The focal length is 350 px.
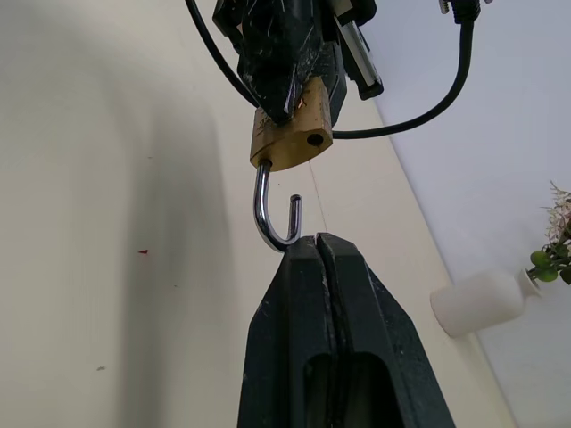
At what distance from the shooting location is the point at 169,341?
0.647ft

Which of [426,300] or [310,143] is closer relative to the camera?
[310,143]

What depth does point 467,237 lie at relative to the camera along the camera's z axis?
2.218 ft

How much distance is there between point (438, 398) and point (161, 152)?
25.2 centimetres

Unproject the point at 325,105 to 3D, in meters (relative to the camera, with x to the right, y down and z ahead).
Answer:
(0.015, -0.038, 0.124)

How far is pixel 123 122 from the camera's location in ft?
0.830

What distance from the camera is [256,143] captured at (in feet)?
0.412

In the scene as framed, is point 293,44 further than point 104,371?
No

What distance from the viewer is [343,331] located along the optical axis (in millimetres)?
62

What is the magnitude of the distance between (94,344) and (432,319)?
44.9 centimetres

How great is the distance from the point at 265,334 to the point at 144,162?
0.214 m

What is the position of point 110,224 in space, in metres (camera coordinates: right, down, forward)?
(-0.101, 0.006, 0.207)

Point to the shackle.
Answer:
(273, 215)

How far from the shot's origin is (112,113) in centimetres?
25.0

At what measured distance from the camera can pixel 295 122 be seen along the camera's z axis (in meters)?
0.117

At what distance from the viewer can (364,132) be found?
232mm

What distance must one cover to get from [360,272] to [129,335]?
0.156 metres

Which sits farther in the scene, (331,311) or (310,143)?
(310,143)
